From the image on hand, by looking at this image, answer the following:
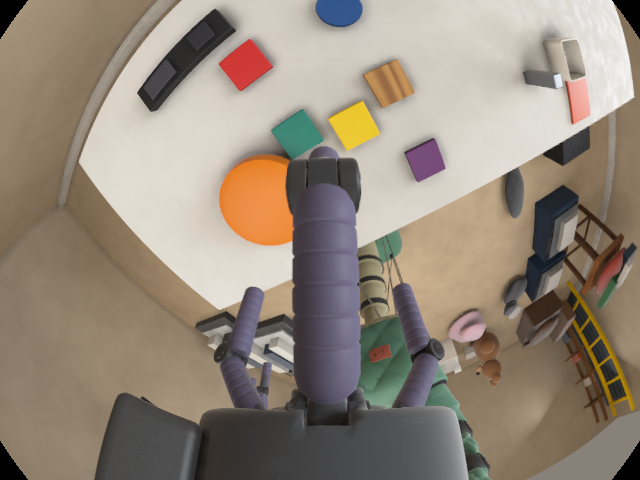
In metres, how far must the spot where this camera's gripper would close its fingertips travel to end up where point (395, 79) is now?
0.269

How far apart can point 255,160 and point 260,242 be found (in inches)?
5.54

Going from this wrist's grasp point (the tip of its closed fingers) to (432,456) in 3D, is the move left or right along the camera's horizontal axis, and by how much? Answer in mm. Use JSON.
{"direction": "right", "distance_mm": 18}

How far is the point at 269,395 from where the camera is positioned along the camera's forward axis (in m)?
2.847

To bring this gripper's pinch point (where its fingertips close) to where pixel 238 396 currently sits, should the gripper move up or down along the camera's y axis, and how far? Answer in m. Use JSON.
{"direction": "down", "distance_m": 0.059}

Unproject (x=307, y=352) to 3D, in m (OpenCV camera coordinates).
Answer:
(-0.002, 0.020, 0.038)

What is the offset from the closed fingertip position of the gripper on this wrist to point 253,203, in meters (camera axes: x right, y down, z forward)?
(-0.104, -0.066, 0.197)

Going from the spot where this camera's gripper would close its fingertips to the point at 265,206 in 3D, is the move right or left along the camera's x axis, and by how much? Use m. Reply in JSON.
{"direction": "left", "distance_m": 0.086}

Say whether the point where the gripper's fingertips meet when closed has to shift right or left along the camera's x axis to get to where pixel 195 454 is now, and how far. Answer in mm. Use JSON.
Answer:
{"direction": "left", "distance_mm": 31}

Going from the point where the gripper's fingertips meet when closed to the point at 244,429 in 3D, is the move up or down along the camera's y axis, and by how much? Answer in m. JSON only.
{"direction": "down", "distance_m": 0.026}

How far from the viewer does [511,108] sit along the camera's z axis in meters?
0.243

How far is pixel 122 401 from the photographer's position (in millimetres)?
27

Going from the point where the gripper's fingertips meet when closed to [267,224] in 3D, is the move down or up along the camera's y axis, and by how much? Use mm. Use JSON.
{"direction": "up", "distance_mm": 35}

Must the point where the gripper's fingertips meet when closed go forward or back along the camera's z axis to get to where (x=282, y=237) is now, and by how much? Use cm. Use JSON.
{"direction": "forward", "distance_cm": 23.4}

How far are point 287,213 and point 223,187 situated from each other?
0.351 feet

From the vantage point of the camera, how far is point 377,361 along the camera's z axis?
57.8 cm

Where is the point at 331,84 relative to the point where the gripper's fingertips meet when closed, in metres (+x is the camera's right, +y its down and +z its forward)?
(0.011, -0.221, 0.126)

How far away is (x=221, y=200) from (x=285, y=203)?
0.339ft

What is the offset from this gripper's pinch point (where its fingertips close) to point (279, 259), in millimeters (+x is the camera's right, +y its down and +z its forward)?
(-84, 27, 308)

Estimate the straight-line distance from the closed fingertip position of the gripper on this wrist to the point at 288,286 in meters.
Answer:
1.770
